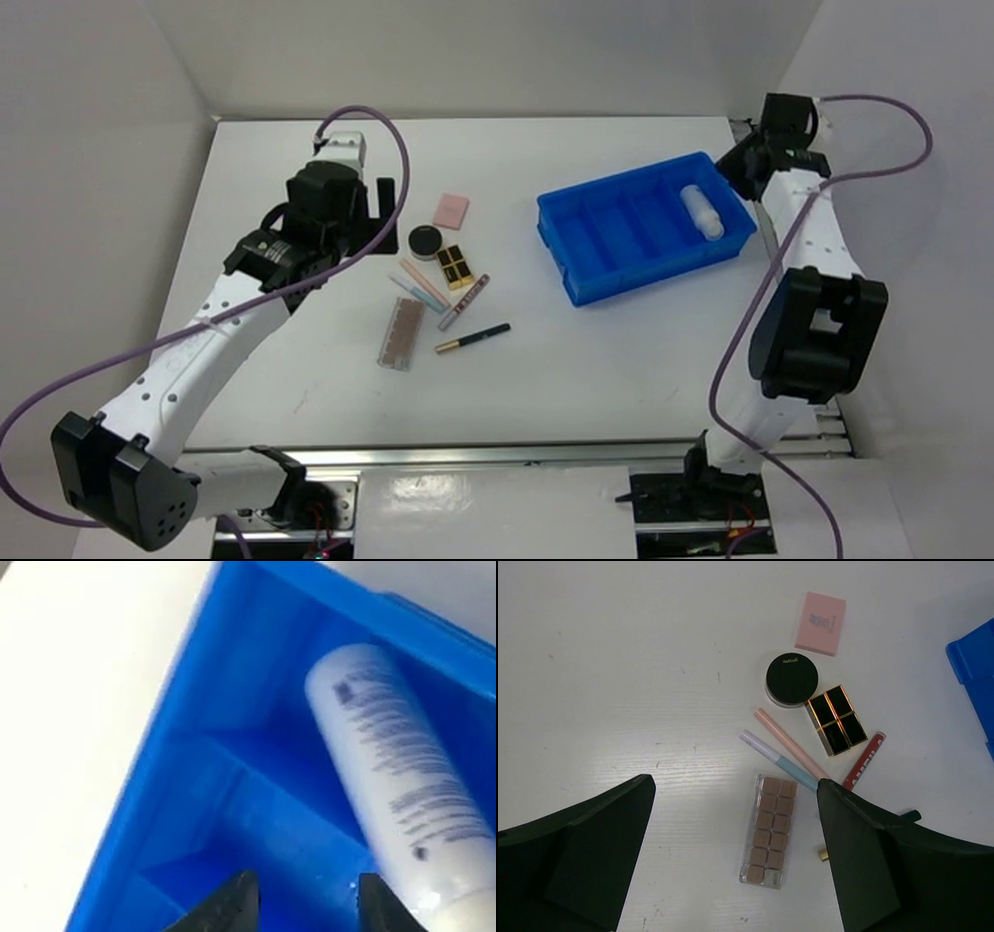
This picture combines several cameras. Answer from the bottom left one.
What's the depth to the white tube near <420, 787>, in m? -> Roughly 0.224 m.
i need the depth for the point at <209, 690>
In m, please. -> Roughly 0.293 m.
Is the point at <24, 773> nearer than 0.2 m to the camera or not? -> Nope.
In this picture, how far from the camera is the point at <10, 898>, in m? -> Roughly 0.471 m.
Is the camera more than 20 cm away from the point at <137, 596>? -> Yep.
